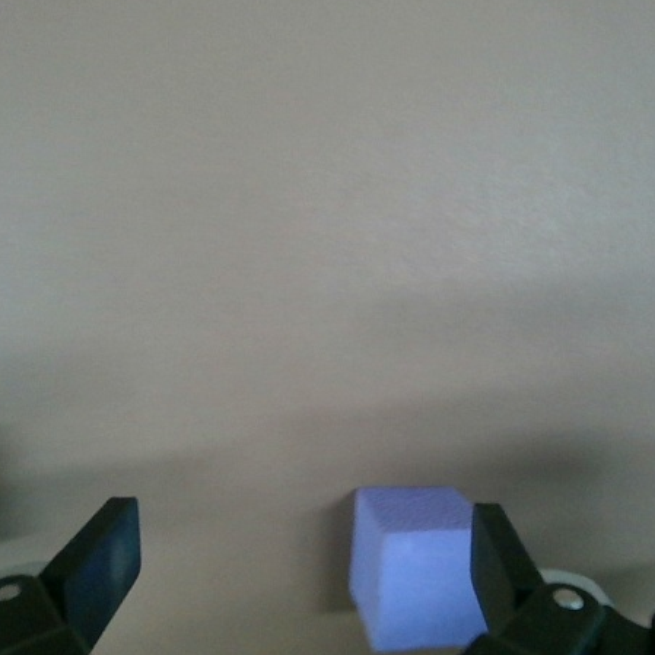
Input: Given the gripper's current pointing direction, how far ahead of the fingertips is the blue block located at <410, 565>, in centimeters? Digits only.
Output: 10.4
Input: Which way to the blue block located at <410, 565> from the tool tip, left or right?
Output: right
